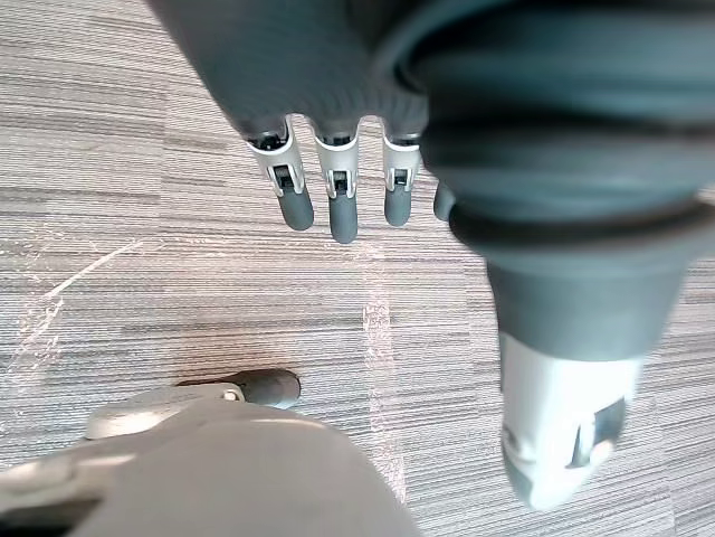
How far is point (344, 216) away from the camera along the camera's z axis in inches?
6.83

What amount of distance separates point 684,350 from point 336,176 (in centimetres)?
106.3

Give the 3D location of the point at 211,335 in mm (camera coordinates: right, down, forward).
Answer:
(-235, 89, 516)

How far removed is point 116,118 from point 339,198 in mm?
560

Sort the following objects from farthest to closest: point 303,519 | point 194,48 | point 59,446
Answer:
point 59,446, point 303,519, point 194,48

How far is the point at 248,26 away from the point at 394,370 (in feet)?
1.887

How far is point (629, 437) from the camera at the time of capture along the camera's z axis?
720 millimetres

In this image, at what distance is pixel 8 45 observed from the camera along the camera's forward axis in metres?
0.499

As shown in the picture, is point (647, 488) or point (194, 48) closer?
point (194, 48)

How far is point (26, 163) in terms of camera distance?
487mm

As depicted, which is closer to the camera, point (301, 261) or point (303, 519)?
point (303, 519)

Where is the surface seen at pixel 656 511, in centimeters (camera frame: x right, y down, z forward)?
(62.8, 50.8, 71.7)

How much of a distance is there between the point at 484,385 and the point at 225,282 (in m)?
0.496

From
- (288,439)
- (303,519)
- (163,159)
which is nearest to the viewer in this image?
(303,519)

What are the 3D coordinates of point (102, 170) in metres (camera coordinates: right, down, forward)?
(-0.398, -0.160, 0.513)

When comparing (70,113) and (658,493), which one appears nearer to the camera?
(70,113)

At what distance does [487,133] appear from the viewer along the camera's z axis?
1.83 inches

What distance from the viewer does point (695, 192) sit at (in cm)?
4.4

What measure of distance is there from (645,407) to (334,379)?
0.711m

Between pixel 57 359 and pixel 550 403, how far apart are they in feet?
2.010

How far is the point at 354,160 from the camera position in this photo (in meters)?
0.149

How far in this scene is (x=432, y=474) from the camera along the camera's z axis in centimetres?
58.1

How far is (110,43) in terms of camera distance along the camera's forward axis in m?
0.542
